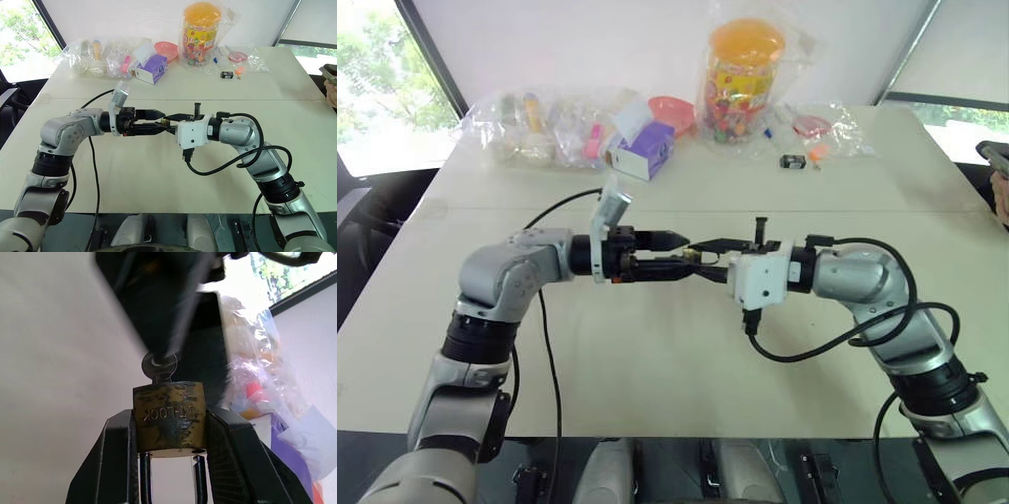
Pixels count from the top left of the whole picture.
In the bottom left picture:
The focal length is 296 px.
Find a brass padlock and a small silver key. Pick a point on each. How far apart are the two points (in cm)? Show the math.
Brass padlock: at (168, 417), depth ≈ 9.0 cm
Small silver key: at (160, 368), depth ≈ 10.2 cm
Gap in the image plane ≈ 1.7 cm
Depth gap = 10.2 - 9.0 = 1.2 cm
Total distance = √(gap in the image plane² + depth gap²) = √(1.7² + 1.2²) = 2.1 cm
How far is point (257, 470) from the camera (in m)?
0.064
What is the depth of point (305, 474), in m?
0.370
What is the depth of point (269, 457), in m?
0.068
